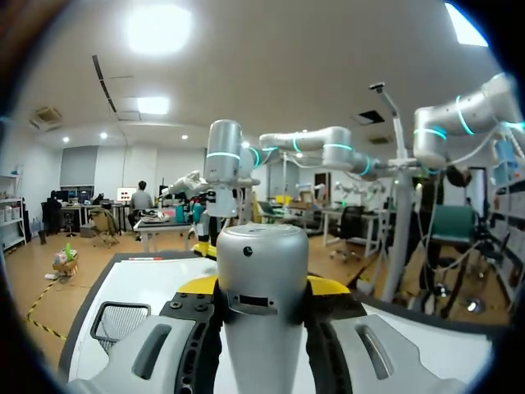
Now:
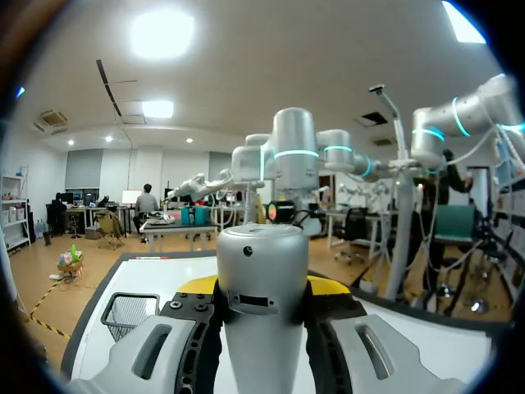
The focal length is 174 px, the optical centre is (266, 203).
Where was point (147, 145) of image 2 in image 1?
[142, 142]
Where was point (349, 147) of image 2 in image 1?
[348, 145]
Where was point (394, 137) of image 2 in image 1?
[392, 136]
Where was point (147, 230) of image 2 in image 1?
[141, 228]
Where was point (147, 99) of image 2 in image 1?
[142, 95]
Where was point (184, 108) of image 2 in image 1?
[180, 105]
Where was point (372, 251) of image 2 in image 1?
[368, 250]
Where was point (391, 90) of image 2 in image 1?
[391, 89]
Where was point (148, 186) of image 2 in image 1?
[143, 183]
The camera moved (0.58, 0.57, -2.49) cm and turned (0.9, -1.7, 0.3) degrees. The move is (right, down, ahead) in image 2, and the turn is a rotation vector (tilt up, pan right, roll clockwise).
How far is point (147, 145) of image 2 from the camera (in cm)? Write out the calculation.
In image 1: (142, 142)
Lens distortion: too large to triangulate
Depth ≈ 396.5 cm
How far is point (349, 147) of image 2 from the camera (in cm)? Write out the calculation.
In image 1: (348, 145)
Lens distortion: too large to triangulate
Depth ≈ 66.1 cm
